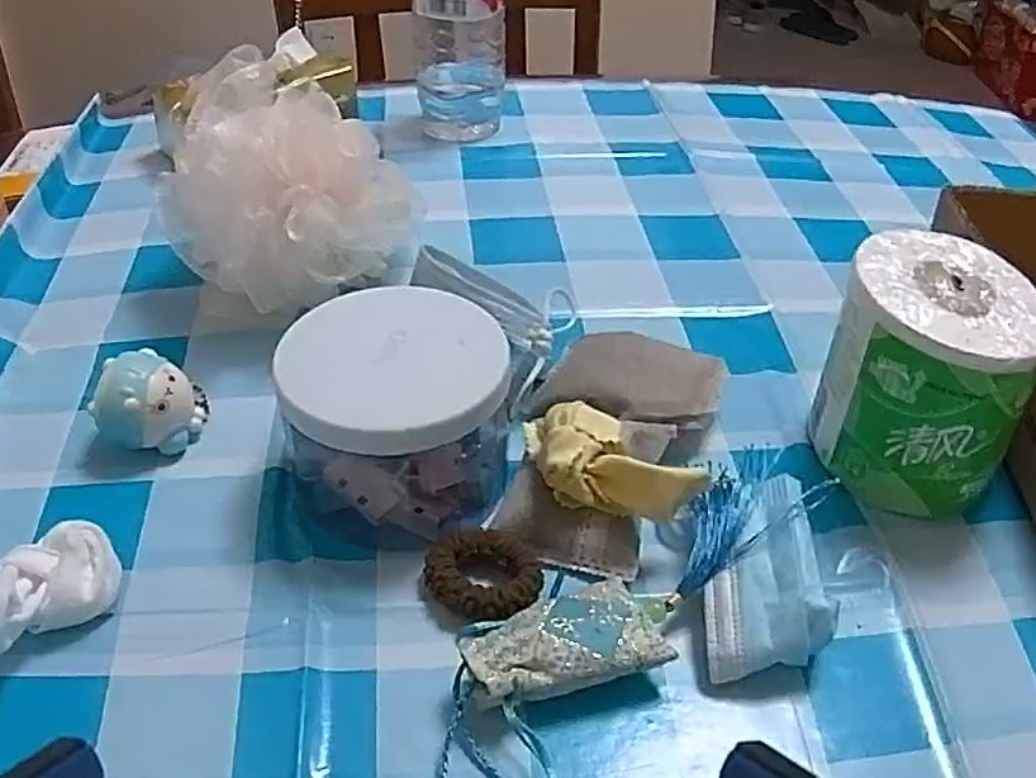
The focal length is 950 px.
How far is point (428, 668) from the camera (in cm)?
36.5
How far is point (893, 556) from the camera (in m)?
0.384
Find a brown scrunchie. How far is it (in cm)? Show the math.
Location: (447, 568)
Edges: (431, 547), (536, 600)
Size in pixels = sqrt((536 - 431)^2 + (600 - 547)^2) = 118 px
Physical size ≈ 4.8 cm
Depth = focal length * physical size / size in pixels = 950 * 4.8 / 118 = 38.6 cm
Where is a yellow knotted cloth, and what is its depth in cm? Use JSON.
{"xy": [581, 459], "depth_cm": 38.1}
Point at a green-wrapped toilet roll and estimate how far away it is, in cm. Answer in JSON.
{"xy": [940, 345], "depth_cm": 33.3}
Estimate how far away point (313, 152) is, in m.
0.462
